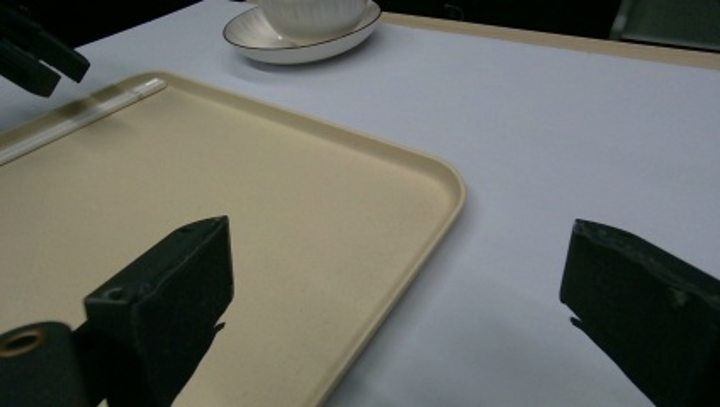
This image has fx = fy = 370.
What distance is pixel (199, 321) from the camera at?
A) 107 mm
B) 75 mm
B
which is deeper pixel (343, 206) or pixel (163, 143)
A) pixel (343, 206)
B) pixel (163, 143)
B
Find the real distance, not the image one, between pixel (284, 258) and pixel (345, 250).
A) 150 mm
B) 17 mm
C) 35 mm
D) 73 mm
C
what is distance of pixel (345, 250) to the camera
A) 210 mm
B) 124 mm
A
